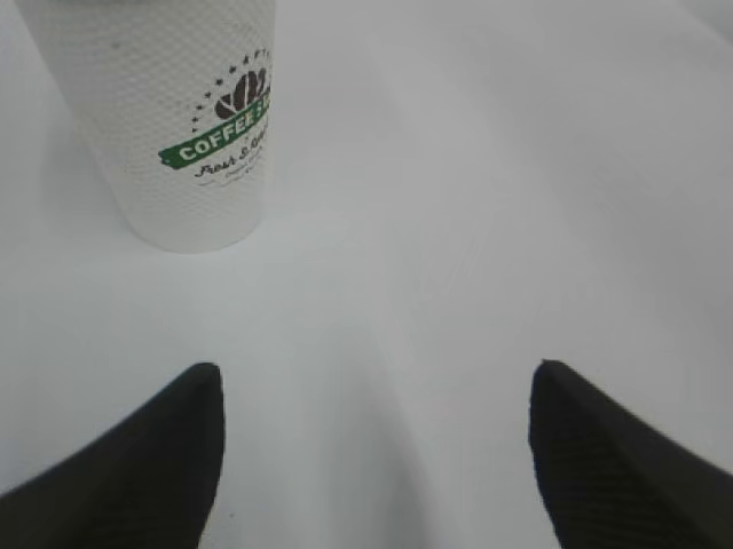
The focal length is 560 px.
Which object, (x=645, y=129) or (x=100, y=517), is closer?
(x=100, y=517)

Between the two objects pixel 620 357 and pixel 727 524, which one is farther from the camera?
pixel 620 357

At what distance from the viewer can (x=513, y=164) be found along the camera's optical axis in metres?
0.28

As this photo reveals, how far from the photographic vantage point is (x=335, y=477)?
178 mm

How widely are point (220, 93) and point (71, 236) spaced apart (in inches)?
4.06

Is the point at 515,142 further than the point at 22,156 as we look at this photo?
Yes

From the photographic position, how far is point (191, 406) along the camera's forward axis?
10.0cm

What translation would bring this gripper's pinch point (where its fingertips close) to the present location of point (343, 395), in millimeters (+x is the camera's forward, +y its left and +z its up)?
(75, 11, -17)

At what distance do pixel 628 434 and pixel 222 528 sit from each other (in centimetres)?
12.5

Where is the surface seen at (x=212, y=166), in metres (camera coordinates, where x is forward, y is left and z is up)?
(0.195, 0.053, 0.031)

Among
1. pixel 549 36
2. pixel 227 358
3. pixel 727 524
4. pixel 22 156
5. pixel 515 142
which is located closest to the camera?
pixel 727 524

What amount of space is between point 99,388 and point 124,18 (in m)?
0.12

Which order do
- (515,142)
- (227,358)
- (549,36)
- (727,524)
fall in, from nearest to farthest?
(727,524), (227,358), (515,142), (549,36)

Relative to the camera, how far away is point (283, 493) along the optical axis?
17.3cm

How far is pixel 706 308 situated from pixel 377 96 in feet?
0.62

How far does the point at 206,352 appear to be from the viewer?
0.664 ft

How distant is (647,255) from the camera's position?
25.0 cm

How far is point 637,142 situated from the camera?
0.30 metres

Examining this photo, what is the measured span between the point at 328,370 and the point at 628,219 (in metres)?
0.16

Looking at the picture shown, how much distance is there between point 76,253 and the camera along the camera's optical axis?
226 mm

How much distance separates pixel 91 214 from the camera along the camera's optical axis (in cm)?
23.9

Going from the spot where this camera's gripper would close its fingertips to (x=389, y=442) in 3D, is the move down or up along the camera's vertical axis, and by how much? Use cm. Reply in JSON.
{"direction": "down", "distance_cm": 3.0}

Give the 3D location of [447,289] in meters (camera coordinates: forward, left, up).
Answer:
(0.229, -0.033, -0.014)

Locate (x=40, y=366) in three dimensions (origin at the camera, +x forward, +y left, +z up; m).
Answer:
(0.193, 0.111, -0.038)

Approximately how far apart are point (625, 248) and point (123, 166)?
0.682 ft

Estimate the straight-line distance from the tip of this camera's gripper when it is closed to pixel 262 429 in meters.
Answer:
0.08

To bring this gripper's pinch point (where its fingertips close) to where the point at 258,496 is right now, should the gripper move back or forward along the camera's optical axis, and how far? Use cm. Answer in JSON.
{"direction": "forward", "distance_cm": 5.1}
